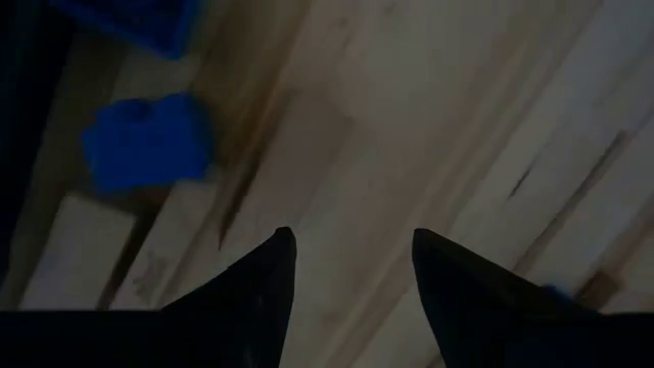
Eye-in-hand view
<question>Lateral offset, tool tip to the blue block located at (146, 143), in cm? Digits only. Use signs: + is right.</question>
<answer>-6.4</answer>
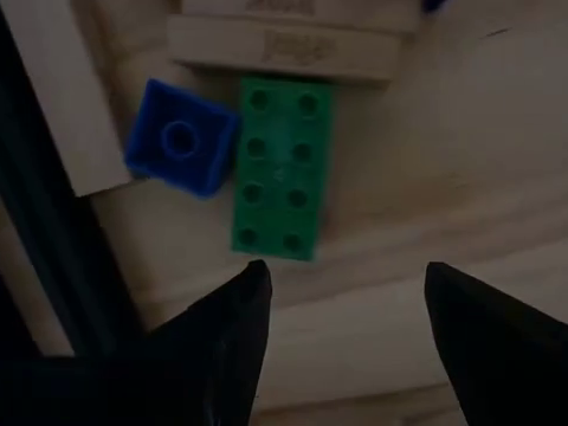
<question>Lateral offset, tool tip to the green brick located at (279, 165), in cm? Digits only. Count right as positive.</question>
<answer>-2.4</answer>
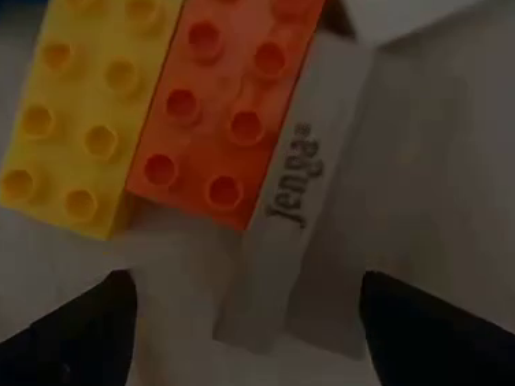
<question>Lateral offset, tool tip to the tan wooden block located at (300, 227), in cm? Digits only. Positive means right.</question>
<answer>1.0</answer>
